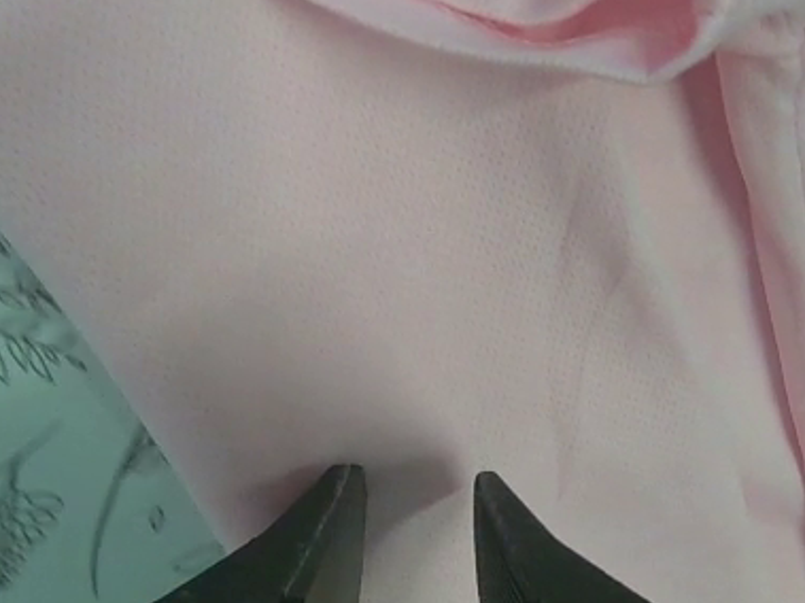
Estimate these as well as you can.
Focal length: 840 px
> Compute the lateral displacement of the pink cloth at (455, 251) from the center of the fingertips.
Right: 8 mm.
> Along the approach vector, what's the offset from the TCP to the pink cloth at (455, 251)?
30 mm.
